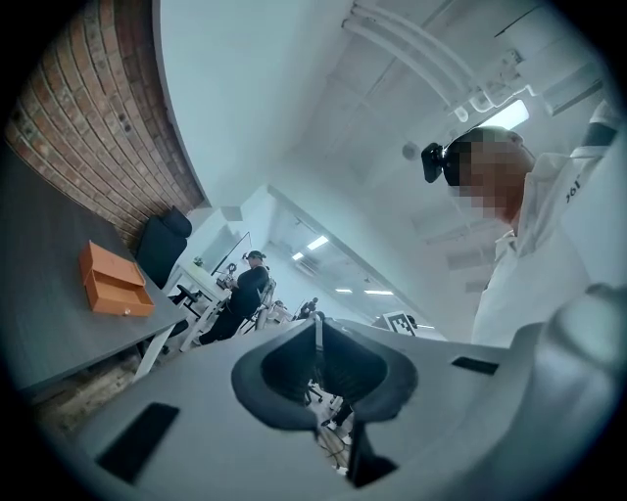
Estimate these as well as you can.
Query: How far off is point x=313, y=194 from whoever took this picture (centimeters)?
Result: Around 192.1 centimeters.
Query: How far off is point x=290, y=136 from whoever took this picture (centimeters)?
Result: Around 164.9 centimeters.
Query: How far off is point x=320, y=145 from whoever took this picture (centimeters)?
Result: Around 198.5 centimeters.
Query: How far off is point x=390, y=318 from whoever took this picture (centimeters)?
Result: Around 21.5 centimeters.
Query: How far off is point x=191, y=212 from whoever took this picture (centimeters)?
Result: Around 122.0 centimeters.
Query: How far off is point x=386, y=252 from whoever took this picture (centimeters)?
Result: Around 218.2 centimeters.
